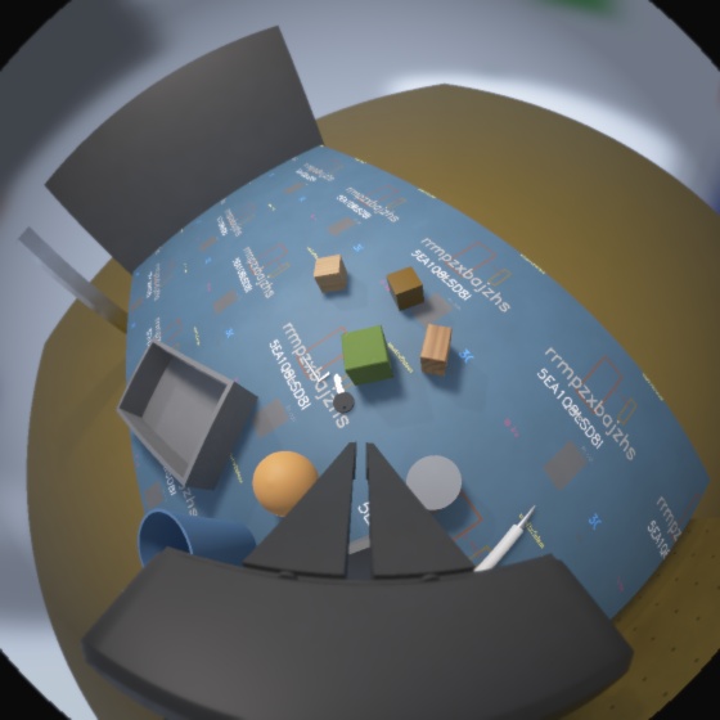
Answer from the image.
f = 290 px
Let me check the distance from the cup at [198, 534] to the marker at [505, 543].
[A] 60.4 cm
[B] 40.7 cm
[C] 27.4 cm
Answer: [C]
Distance from camera: which is greater, the hex key at [313, 370] or the block at [367, 355]?
[A] the block
[B] the hex key
Answer: [B]
Distance of point [147, 224] from the lens?
[A] 58.3 cm
[B] 29.4 cm
Answer: [A]
